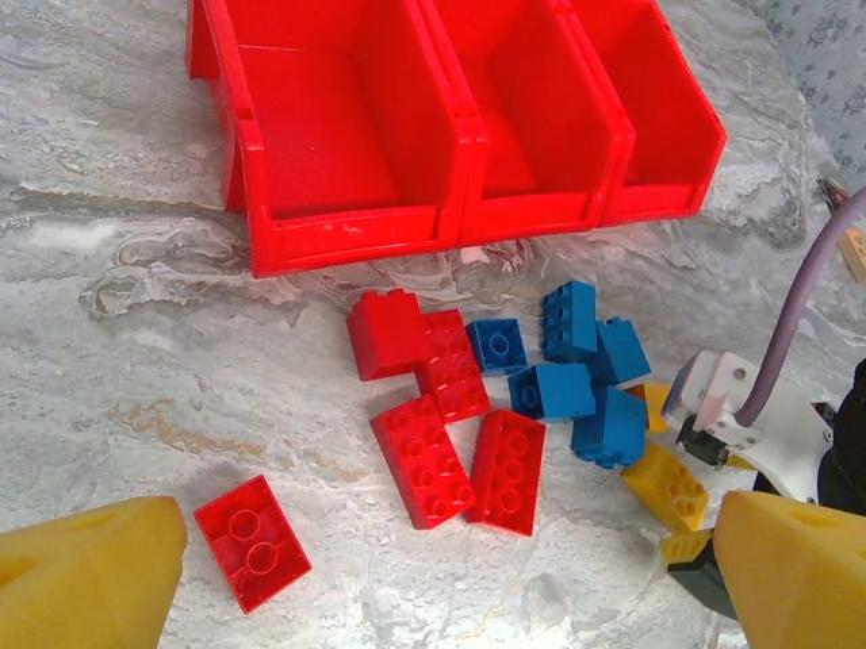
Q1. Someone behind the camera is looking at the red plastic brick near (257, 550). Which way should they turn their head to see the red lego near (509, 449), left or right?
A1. right

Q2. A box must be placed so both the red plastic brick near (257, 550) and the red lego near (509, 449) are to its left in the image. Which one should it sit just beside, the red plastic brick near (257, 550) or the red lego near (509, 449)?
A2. the red lego

